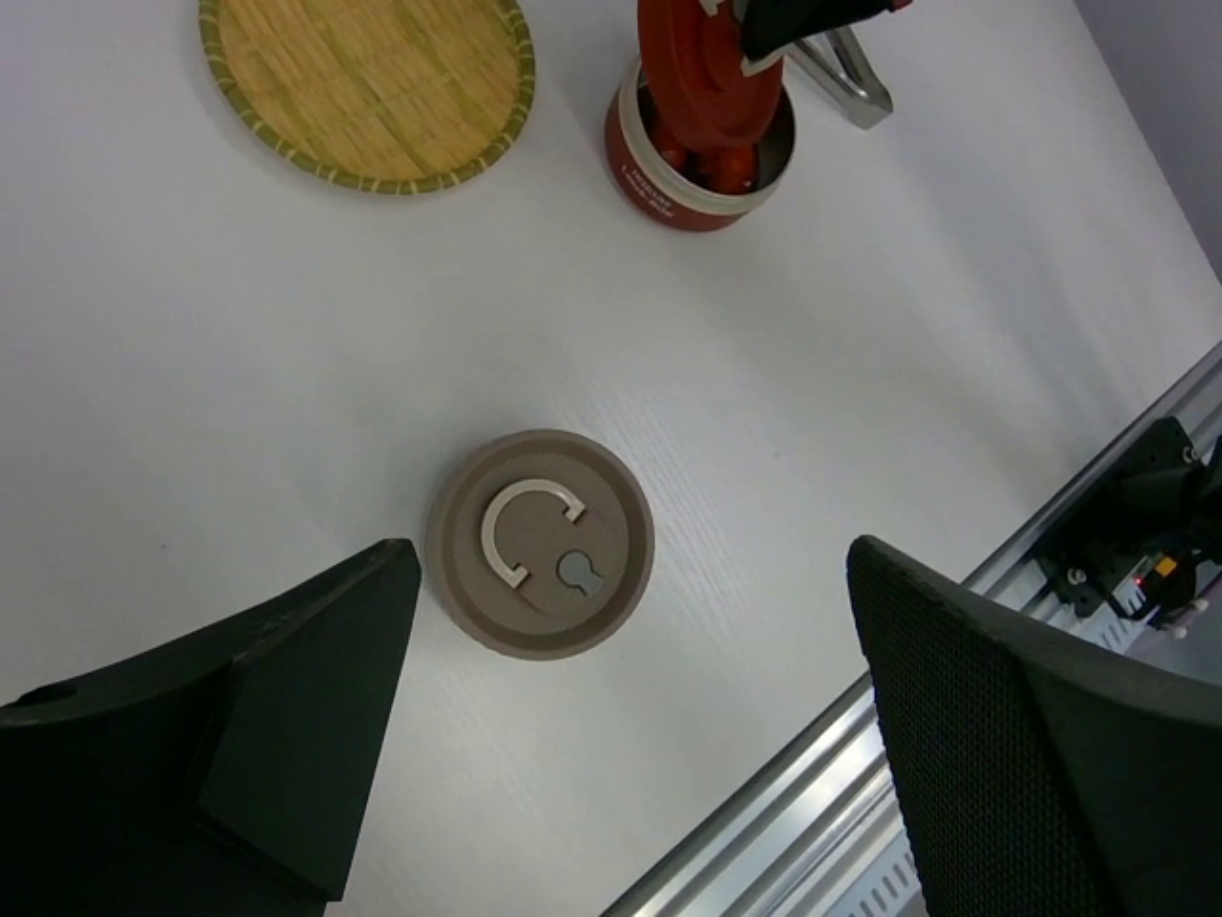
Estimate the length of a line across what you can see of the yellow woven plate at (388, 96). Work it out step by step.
True size ≈ 16.5 cm
Edge pixels: (226, 97), (531, 97)
Size in pixels = 531 - 226 = 305 px
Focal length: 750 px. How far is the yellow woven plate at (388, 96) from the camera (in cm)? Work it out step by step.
Distance = focal length · true size / size in pixels = 750 · 16.5 / 305 = 40.6 cm
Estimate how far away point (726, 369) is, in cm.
49.0
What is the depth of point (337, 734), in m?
0.11
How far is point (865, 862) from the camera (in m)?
0.48
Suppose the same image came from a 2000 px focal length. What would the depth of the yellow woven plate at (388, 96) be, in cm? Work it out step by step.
Distance = focal length · true size / size in pixels = 2000 · 16.5 / 305 = 108.2 cm
